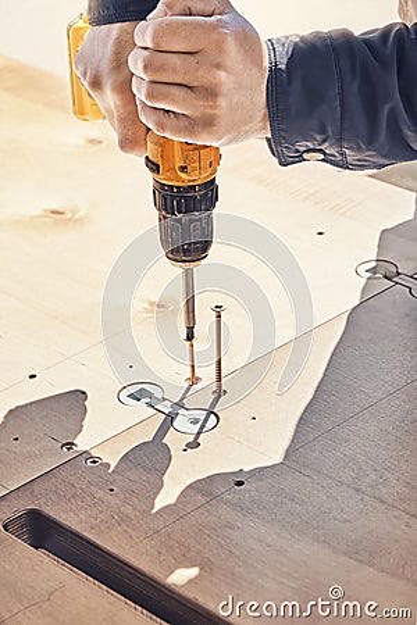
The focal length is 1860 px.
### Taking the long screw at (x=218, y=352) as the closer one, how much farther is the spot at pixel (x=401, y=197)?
0.31 m

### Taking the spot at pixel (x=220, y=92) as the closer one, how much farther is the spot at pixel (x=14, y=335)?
0.27 m

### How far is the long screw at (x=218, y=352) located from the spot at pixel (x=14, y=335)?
0.20 m

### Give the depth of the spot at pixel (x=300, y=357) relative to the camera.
1.62 m

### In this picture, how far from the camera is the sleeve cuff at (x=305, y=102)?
1.42 m

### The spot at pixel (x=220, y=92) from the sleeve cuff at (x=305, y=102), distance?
0.07 m

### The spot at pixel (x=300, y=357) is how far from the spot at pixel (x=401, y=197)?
0.37 m

